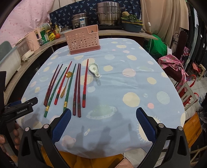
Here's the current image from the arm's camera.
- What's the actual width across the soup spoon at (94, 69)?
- Roughly 3.2 cm.
